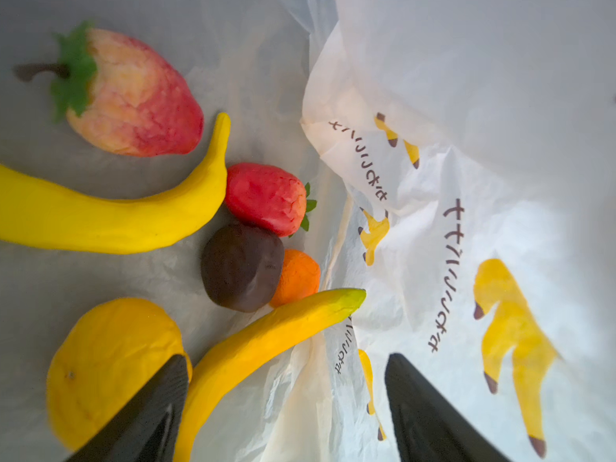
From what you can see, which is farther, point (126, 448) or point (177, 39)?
point (177, 39)

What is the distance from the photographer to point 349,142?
0.193 meters

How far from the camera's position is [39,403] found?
0.423ft

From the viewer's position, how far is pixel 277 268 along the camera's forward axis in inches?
7.62

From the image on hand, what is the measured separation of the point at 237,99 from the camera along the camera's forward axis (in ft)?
0.638

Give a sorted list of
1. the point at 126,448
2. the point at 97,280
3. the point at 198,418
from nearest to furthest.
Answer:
the point at 126,448 < the point at 97,280 < the point at 198,418

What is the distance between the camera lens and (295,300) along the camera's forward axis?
0.216 m

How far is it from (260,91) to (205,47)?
53mm

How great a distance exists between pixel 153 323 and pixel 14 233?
6.8 cm

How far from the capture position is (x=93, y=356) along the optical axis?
0.114m

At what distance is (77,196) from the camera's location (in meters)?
0.109

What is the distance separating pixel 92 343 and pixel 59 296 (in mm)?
36

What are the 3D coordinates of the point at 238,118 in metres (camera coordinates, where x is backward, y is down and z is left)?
(-0.198, -0.081, 0.054)

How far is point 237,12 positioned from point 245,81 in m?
0.042

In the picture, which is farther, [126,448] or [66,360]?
[66,360]

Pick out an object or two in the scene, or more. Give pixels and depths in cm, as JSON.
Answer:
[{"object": "pale red strawberry", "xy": [128, 96], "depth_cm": 11.2}, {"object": "small red strawberry", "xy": [264, 199], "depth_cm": 19.1}, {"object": "long banana", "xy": [56, 210], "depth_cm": 10.2}]

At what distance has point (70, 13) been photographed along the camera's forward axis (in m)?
0.113

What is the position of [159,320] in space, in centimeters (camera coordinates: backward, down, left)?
(-13.6, 4.5, 8.0)
